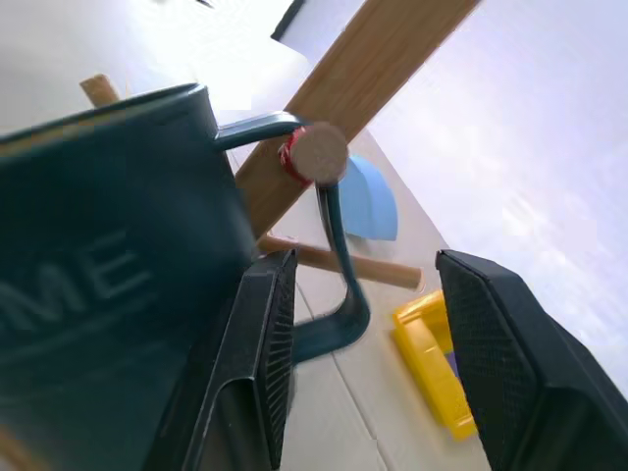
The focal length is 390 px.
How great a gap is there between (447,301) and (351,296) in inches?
1.35

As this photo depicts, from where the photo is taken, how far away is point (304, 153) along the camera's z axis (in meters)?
0.097

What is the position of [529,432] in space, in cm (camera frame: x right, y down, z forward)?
(3.5, 3.1, 6.1)

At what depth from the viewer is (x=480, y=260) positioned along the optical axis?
0.090m

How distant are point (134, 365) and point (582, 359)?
3.22 inches

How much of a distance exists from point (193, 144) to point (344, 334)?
0.239 feet

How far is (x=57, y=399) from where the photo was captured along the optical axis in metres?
0.079

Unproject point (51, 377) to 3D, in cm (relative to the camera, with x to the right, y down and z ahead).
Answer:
(-5.1, 2.8, 7.6)

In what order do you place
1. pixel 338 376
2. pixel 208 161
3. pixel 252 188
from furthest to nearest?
pixel 338 376 → pixel 252 188 → pixel 208 161

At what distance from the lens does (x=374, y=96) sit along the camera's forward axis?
11.5 centimetres

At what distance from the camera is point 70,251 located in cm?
6.9

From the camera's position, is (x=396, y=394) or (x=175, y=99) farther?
(x=396, y=394)

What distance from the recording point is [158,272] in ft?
0.256

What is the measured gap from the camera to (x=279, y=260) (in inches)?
4.02

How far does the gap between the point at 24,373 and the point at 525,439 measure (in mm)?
91

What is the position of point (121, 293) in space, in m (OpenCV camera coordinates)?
(-0.036, 0.011, 0.075)

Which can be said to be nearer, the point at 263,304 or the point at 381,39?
the point at 263,304

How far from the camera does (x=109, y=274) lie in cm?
7.3

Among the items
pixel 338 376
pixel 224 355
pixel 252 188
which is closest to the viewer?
pixel 224 355

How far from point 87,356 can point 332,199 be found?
0.229 feet

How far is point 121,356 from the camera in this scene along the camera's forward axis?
0.078 meters

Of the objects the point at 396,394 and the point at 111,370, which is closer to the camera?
the point at 111,370
